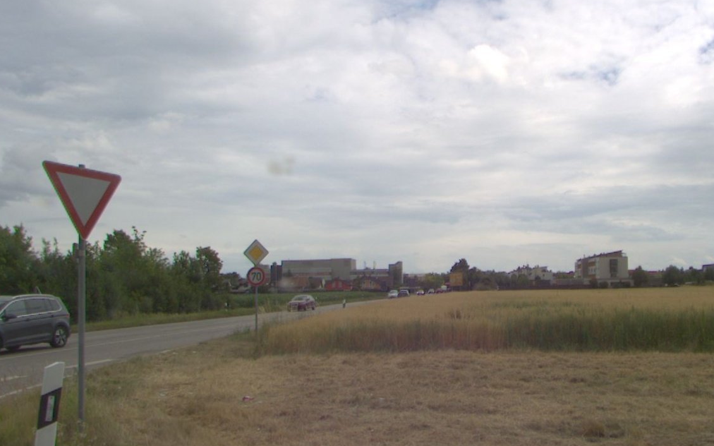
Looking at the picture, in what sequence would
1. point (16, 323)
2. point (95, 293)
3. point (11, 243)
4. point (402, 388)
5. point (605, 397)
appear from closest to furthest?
point (605, 397) < point (402, 388) < point (16, 323) < point (11, 243) < point (95, 293)

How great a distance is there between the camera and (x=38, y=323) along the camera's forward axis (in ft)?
65.0

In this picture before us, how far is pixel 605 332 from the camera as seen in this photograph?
49.8ft

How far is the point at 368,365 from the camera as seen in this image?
12.5 m

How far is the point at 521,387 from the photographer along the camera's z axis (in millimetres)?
9483

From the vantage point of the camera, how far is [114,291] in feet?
159

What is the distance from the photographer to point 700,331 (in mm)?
15128

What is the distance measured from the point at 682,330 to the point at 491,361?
5.80m

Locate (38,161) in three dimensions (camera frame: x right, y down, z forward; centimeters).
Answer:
(-316, -57, 678)

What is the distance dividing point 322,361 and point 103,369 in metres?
4.19

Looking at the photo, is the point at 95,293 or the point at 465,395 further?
the point at 95,293

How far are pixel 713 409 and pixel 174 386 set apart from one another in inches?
321

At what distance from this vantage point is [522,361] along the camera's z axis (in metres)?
12.6

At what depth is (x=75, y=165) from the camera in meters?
7.04

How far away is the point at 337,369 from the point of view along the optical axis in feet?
39.9

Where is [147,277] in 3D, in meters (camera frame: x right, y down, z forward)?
(-17.21, 4.45, 53.93)

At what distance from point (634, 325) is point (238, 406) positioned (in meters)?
11.1

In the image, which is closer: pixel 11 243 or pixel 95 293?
pixel 11 243

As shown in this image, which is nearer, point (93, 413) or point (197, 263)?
point (93, 413)

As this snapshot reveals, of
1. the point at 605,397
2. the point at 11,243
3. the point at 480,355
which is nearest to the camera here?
the point at 605,397

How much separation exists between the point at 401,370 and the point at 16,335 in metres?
12.7

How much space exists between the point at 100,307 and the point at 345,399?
41.4 meters

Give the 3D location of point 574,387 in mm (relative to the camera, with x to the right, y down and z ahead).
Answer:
(3601, 2615, 9762)
